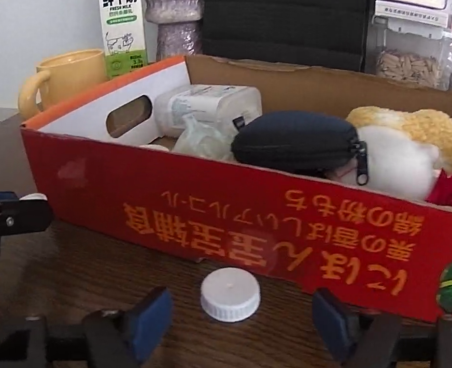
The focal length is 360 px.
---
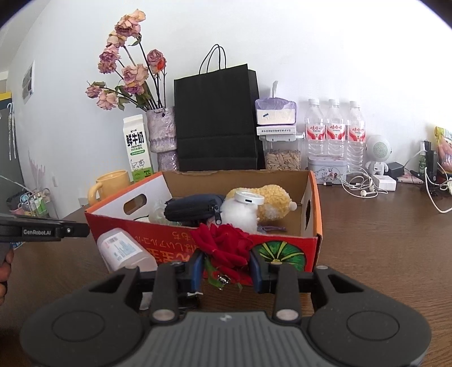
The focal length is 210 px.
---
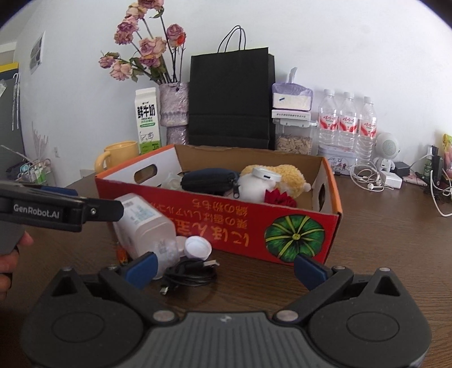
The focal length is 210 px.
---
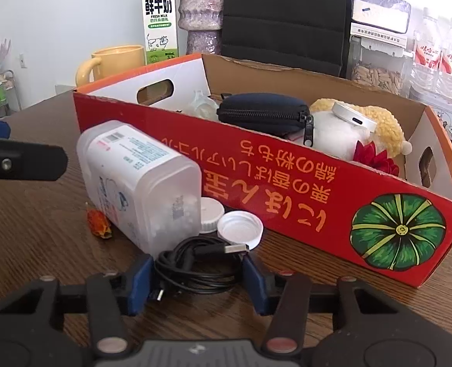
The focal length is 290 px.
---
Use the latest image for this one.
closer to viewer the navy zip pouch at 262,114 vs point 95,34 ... The navy zip pouch at 262,114.
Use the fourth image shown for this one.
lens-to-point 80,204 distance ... 212 mm.
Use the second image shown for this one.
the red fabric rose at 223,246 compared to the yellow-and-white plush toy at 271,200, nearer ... The red fabric rose.
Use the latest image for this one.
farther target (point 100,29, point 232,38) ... Point 100,29.
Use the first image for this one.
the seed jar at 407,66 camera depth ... 435 mm.
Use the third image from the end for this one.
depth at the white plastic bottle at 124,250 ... 185 mm.
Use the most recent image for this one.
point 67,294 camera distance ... 80 mm.
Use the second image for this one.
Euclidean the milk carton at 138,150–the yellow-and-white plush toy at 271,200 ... 517 mm.
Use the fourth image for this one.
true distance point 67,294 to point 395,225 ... 163 mm.
